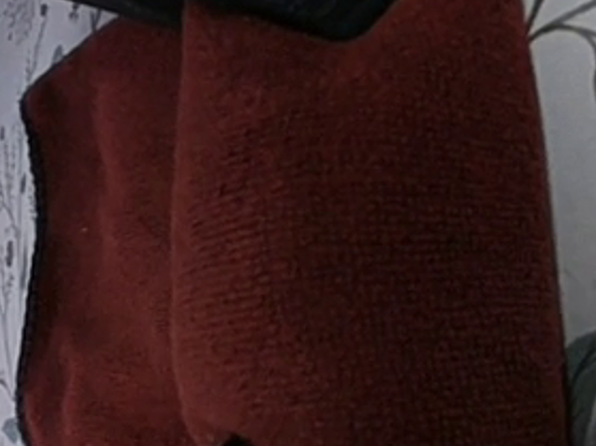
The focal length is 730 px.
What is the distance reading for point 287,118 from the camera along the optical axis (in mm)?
97

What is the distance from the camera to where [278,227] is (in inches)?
3.75

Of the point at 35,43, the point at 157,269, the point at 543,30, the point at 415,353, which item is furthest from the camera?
the point at 35,43

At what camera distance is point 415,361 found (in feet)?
0.30

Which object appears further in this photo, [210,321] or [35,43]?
[35,43]

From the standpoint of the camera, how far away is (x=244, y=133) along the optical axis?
0.316 ft

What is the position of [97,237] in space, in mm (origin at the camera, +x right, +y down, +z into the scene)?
(-58, 5, 208)

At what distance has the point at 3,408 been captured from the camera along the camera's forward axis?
0.30 meters

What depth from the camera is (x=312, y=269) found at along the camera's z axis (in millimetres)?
93

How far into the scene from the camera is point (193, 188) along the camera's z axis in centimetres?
10.2

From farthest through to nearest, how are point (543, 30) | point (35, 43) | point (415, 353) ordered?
1. point (35, 43)
2. point (543, 30)
3. point (415, 353)

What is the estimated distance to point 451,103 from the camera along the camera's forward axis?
0.315 ft

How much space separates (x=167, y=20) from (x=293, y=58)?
34mm

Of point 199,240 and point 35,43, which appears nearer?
point 199,240

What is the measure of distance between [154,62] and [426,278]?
0.398ft

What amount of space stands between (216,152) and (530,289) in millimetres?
47

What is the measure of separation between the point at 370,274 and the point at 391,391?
0.01 metres

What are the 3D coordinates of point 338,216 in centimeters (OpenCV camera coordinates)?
(0.5, -0.1, 9.4)

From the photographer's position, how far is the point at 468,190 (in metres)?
0.09

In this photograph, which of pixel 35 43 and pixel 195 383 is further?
pixel 35 43

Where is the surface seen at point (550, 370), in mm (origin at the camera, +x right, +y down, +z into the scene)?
(34, 21, 96)

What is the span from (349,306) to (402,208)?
1.4cm

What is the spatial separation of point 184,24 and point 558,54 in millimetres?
60
